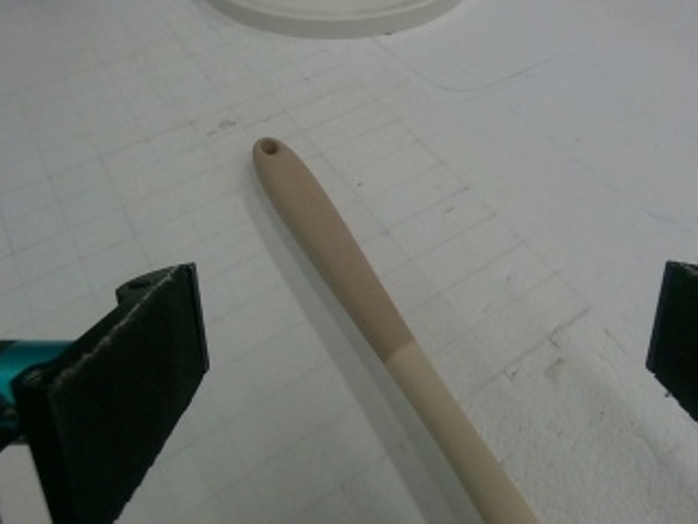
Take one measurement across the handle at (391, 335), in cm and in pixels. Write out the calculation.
Real size ≈ 1.4 cm
Endpoints: (374, 347), (406, 326)
Apparent size = sqrt((406 - 374)^2 + (347 - 326)^2) = 38 px
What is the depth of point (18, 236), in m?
0.20
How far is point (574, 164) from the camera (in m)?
0.23
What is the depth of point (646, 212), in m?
0.21
